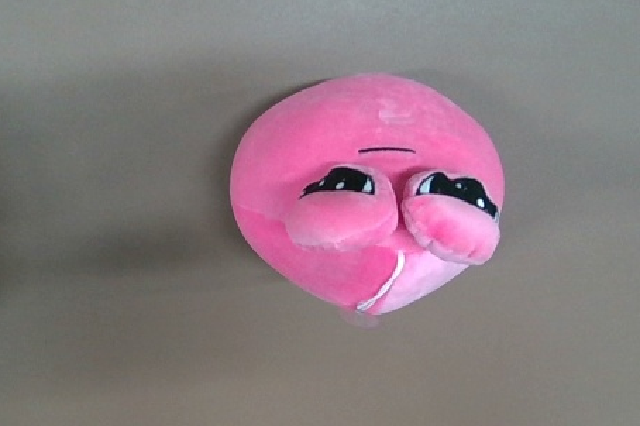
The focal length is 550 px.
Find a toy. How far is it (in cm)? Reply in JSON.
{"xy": [365, 181], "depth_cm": 28.0}
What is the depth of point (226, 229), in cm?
46.1
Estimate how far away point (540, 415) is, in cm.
56.1
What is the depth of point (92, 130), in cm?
42.1
